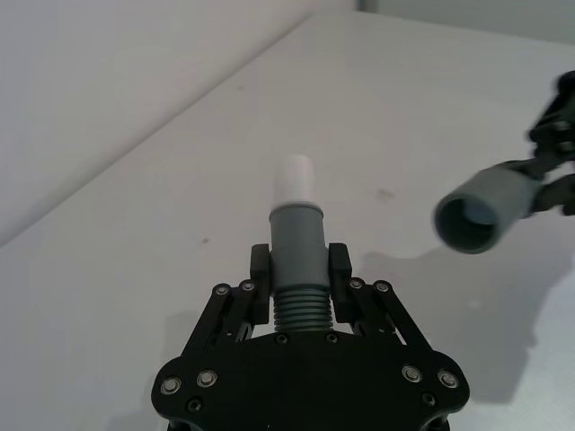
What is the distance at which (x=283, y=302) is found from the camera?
0.146 meters

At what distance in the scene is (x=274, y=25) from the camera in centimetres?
56.3

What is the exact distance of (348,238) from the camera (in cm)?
30.7

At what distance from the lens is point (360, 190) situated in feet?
1.150

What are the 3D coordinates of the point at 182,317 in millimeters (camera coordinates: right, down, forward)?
(-73, 71, 248)

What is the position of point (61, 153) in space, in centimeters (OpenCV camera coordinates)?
(-20.6, -5.9, 32.0)

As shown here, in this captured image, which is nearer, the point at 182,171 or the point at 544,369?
the point at 544,369

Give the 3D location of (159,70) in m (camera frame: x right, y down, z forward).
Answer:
(-0.138, -0.160, 0.382)

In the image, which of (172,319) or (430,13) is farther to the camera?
(430,13)

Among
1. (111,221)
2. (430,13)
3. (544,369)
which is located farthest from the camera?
(430,13)

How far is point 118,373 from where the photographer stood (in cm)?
21.9

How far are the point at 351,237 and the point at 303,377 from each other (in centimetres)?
22.0

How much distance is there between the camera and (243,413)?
0.282ft

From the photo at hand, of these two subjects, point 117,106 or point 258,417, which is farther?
point 117,106

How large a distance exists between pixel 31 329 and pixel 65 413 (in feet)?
0.217

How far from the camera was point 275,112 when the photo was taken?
1.452 ft

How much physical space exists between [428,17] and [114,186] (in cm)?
62.7

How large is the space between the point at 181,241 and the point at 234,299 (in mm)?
168

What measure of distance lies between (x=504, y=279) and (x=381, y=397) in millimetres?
239

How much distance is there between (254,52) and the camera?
54.4 centimetres

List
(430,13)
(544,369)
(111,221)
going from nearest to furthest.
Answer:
(544,369)
(111,221)
(430,13)

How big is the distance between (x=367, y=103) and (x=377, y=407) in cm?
43.3

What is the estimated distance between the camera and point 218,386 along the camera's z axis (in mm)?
93
